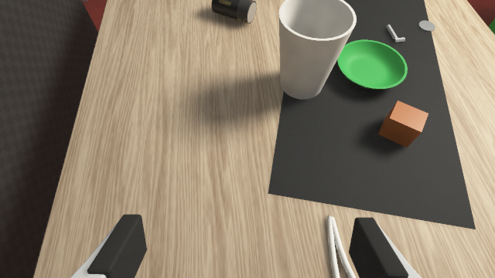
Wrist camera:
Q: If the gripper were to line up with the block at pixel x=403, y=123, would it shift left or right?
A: right
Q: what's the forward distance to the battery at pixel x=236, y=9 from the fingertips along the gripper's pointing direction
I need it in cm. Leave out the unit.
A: 39.1
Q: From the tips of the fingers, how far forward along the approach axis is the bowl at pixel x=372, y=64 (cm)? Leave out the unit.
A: 32.9
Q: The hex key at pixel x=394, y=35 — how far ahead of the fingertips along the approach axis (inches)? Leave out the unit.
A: 14.7
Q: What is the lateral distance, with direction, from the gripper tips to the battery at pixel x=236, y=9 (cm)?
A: 2.0 to the left
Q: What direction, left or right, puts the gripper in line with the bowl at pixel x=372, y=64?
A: right
